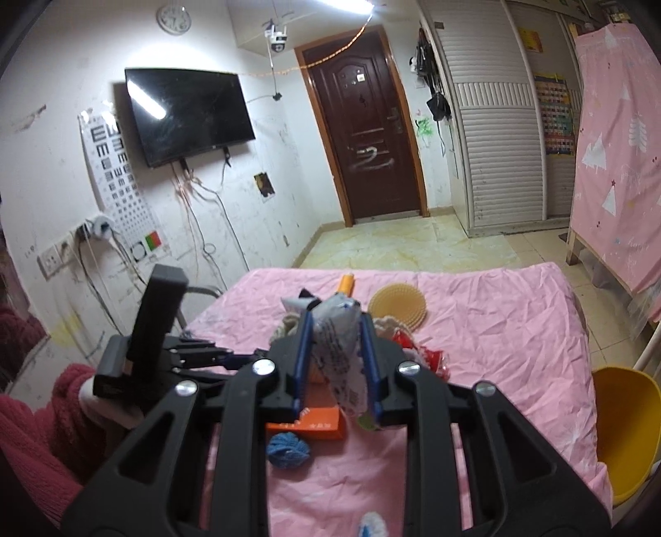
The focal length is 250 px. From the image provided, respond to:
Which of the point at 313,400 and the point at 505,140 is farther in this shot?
the point at 505,140

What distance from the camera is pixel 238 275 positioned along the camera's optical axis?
4.841 ft

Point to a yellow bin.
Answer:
(628, 430)

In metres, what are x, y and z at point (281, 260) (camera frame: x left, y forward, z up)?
(0.423, 1.980, 0.004)

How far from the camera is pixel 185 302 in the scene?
1.039 metres

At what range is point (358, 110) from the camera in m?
2.178

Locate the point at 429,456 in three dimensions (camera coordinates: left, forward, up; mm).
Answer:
(-22, 42, -45)

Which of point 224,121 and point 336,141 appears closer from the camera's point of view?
point 224,121

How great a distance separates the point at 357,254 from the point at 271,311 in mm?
1805

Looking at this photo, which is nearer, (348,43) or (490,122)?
(490,122)

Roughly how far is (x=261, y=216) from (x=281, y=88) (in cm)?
147.5

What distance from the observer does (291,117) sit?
2.277 meters

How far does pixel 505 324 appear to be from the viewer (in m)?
0.235

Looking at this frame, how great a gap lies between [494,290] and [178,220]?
1.264 m

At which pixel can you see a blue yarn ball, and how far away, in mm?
(287, 448), 160 mm

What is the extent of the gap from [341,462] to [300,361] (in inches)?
6.00

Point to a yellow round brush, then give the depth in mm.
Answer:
[399, 305], 290 mm

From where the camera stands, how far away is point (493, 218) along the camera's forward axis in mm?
1758

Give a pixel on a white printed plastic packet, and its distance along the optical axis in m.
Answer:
[336,334], 0.107 m

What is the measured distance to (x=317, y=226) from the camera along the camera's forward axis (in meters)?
2.768

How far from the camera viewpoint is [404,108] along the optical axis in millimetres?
2017
